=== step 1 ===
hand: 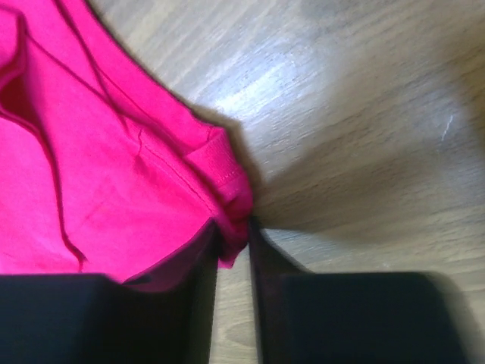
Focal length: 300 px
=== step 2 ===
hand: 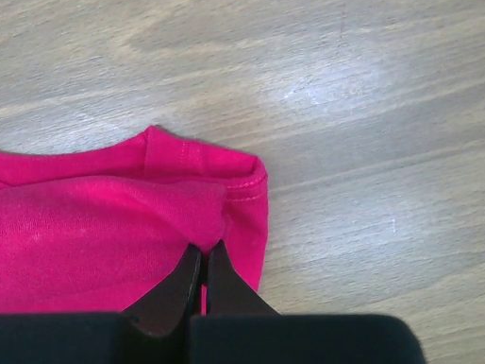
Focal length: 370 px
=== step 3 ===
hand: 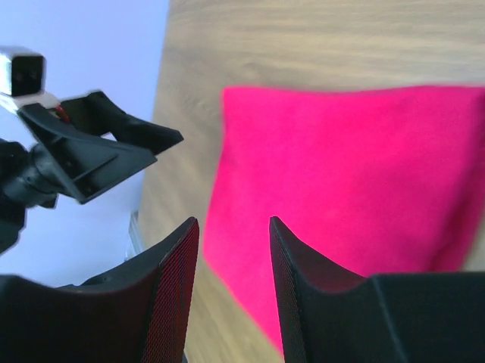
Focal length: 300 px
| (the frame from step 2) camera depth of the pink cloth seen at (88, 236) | 17.0 centimeters |
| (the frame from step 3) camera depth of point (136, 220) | 73.6 centimeters |
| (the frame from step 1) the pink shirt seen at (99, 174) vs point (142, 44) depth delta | 4.5 centimeters |
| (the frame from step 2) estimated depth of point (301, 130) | 18.3 centimeters |
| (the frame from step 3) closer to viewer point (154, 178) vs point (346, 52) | Point (346, 52) |
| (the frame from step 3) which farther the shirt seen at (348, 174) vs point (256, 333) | Point (256, 333) |
